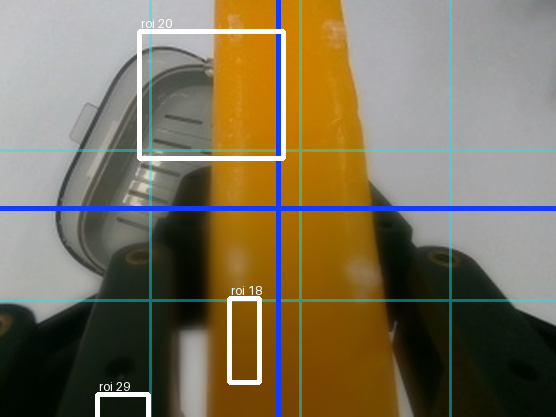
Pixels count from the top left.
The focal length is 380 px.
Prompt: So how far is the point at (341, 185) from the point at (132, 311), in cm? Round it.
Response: 5

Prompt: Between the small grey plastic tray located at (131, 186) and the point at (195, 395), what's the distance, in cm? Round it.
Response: 12

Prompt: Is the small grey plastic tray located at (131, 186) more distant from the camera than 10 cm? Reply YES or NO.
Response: YES.

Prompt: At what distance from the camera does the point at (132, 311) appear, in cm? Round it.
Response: 6

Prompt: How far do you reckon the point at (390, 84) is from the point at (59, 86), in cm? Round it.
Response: 23

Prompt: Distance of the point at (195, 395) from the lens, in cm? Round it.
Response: 20

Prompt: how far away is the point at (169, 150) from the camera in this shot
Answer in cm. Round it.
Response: 21

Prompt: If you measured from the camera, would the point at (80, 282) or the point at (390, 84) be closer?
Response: point at (80, 282)

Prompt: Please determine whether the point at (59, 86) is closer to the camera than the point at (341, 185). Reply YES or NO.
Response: NO.

